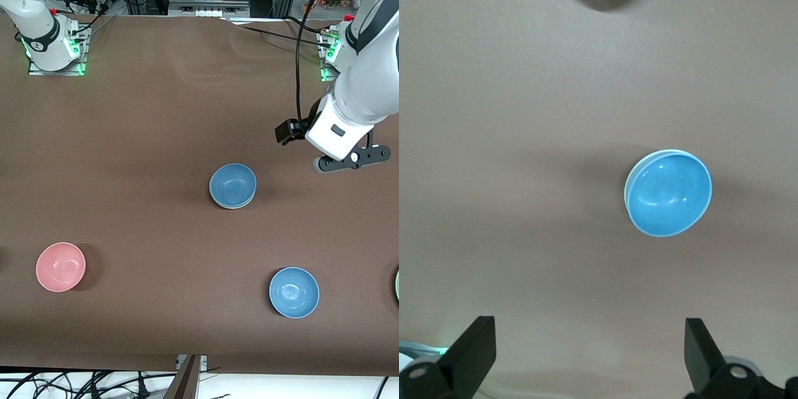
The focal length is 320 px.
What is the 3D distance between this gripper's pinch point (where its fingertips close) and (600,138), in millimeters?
385

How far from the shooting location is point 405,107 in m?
0.491

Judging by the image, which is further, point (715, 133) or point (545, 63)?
point (715, 133)

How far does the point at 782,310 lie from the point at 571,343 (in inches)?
17.01

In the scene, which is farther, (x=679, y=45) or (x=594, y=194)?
(x=594, y=194)

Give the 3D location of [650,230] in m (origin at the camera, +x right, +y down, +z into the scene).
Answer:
(0.082, 0.048, 0.504)

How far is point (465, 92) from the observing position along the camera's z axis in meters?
0.487

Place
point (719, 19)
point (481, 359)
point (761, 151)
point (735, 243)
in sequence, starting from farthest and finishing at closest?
point (735, 243) > point (761, 151) > point (719, 19) > point (481, 359)

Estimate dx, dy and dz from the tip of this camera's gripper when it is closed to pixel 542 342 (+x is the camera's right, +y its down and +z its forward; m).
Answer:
(-0.109, 0.225, 0.484)

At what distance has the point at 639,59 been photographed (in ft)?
1.560

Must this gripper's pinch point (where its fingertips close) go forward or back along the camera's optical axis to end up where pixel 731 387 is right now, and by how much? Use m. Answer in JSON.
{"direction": "back", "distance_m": 0.070}

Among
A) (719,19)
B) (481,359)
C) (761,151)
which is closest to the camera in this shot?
(481,359)

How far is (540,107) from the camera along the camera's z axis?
49.7 cm

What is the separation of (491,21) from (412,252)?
1.327ft

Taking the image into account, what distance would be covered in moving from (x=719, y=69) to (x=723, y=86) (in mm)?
26

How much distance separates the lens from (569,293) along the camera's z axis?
0.610m

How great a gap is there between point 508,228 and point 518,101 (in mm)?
214

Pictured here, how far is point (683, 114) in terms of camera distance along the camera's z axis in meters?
0.502

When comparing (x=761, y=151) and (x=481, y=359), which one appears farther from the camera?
(x=761, y=151)

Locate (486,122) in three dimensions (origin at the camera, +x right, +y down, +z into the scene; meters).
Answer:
(-0.171, -0.118, 0.503)

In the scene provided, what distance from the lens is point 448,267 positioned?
0.587 m

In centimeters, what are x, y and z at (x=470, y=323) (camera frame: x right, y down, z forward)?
(-24.8, 23.9, 62.9)

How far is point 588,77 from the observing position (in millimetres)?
483

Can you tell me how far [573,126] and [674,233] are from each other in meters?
0.232

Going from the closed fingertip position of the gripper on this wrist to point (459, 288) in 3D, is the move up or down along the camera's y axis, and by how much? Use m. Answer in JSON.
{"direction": "down", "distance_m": 0.102}

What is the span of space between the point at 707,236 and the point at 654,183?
0.492 ft

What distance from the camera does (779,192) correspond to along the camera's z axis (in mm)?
547
